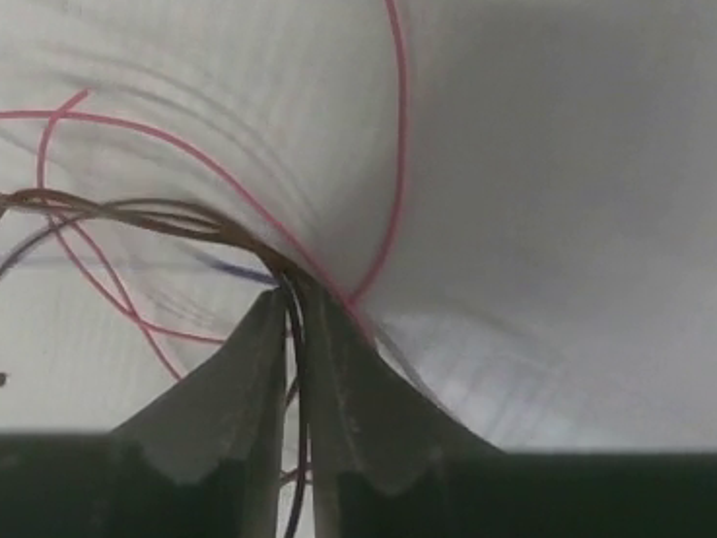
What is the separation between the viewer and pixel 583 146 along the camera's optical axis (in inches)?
4.92

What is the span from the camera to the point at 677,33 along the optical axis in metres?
0.114

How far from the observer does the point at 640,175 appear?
0.408 ft

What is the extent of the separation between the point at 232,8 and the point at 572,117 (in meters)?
0.062

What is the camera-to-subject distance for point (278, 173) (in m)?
0.144

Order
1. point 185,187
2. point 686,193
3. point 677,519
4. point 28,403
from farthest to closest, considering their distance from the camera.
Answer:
point 28,403
point 185,187
point 686,193
point 677,519

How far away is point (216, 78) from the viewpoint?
0.457 feet

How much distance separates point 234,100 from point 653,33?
7.2cm

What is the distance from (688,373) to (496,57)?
0.065 metres

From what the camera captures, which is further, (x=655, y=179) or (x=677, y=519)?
(x=655, y=179)

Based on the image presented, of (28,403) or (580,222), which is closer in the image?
(580,222)

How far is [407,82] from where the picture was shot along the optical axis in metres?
0.129

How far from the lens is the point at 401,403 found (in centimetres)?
9.3

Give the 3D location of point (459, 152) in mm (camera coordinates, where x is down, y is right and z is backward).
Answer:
(-20, 17, -132)

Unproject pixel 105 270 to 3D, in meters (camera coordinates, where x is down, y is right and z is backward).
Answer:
(0.000, -0.057, -0.169)

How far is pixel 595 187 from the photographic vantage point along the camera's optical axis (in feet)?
0.418

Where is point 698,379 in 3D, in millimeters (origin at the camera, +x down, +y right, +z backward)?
(19, 59, -137)

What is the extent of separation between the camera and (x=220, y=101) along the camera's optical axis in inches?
5.56

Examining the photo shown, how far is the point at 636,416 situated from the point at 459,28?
0.078 m

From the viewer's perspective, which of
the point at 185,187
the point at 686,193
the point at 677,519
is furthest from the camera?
the point at 185,187

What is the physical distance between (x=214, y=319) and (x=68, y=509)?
0.132 meters

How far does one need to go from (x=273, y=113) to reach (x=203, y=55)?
0.017m
